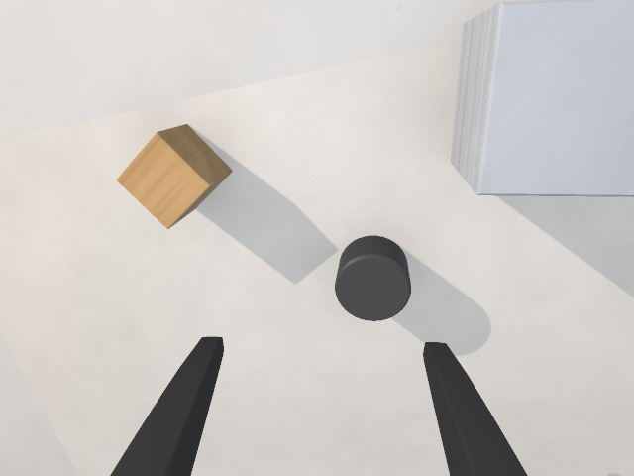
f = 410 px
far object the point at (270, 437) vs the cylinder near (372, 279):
point at (270, 437)
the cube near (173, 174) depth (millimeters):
176
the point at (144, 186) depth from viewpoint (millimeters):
181
